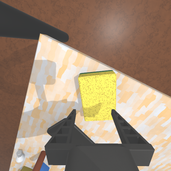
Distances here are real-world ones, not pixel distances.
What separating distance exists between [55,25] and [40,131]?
961 mm

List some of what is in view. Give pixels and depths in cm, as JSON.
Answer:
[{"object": "sponge", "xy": [98, 94], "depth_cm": 16.6}, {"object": "bulb", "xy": [20, 156], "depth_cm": 27.5}, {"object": "cylinder", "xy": [39, 161], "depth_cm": 25.8}]

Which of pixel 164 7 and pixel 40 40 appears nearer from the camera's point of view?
pixel 40 40

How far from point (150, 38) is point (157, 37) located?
61 mm

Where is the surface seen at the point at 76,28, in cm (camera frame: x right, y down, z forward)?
(-9.2, -54.5, 88.8)

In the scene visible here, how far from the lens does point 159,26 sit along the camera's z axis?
84.9cm

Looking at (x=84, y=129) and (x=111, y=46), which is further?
(x=111, y=46)

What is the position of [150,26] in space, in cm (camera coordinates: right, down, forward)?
(59.6, -54.2, 85.2)

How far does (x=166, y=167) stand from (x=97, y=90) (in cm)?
35.8

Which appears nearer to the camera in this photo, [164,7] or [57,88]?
[57,88]

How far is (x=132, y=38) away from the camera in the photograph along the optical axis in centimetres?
89.7

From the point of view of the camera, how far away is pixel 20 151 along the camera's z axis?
0.276m

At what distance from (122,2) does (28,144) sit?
1.137 metres

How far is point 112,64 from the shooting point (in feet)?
3.305

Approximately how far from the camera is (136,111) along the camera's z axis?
20.8 centimetres

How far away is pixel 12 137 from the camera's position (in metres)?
1.584

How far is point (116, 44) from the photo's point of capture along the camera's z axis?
3.039 ft

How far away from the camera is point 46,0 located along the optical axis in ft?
2.664
